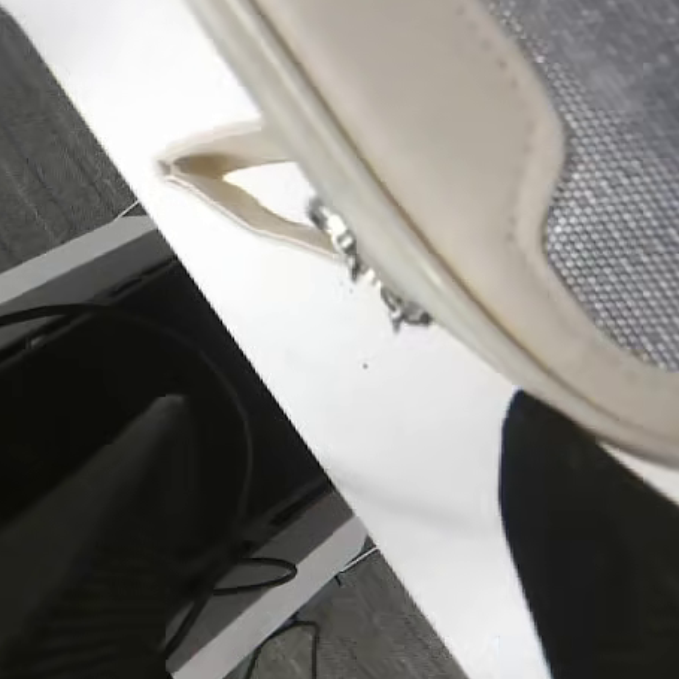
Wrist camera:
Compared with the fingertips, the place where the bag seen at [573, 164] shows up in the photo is higher.
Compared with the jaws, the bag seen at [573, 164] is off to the right.
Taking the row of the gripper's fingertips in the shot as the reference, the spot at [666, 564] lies below it.
